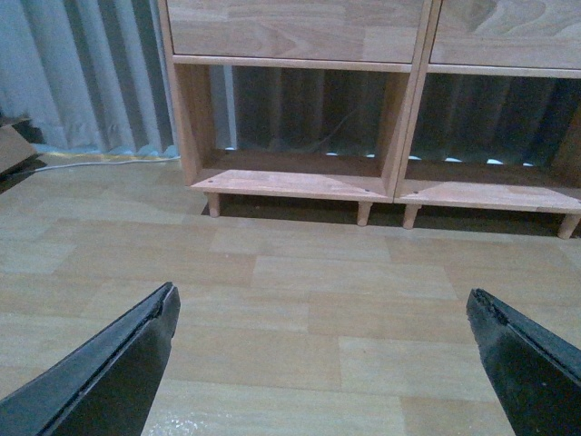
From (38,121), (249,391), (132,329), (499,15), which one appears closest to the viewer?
(132,329)

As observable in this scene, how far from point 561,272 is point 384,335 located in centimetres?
53.1

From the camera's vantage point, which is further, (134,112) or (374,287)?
(134,112)

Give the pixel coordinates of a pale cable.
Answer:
(101, 163)

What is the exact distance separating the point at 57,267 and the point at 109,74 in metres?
0.736

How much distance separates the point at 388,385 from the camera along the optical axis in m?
0.643

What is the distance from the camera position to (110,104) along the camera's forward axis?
4.401ft

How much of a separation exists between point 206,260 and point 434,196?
0.661 meters

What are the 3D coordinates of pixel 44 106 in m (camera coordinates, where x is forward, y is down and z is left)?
(1.331, -0.432, 0.913)

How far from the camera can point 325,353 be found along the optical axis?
27.54 inches

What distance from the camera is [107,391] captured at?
0.227ft

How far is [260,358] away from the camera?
68.6cm

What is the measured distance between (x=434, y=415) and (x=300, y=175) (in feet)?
2.437

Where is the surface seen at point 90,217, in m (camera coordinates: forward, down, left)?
(1.083, -0.017, 0.601)

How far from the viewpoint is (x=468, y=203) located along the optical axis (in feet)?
3.352

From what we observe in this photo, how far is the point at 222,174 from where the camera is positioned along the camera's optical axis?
1132 mm

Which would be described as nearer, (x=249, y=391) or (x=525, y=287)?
(x=249, y=391)

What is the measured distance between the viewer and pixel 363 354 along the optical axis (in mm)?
699
